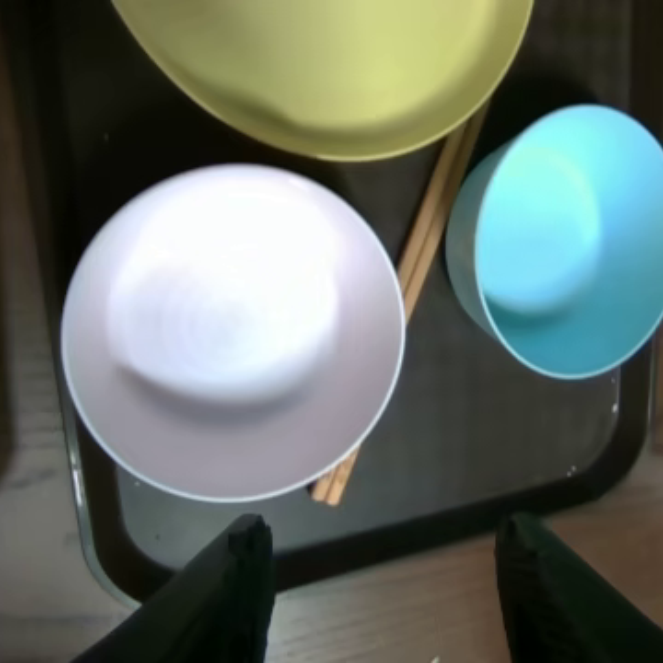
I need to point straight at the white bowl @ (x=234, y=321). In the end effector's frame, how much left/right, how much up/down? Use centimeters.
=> Left by 6.0 cm, down by 3.4 cm.
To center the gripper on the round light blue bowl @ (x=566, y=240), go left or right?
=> Right.
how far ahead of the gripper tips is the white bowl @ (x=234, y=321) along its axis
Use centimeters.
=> 15.6 cm.
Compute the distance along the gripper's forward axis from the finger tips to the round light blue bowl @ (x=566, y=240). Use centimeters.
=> 23.3 cm.
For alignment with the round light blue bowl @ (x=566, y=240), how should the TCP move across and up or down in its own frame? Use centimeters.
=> Right by 9.8 cm, down by 2.2 cm.
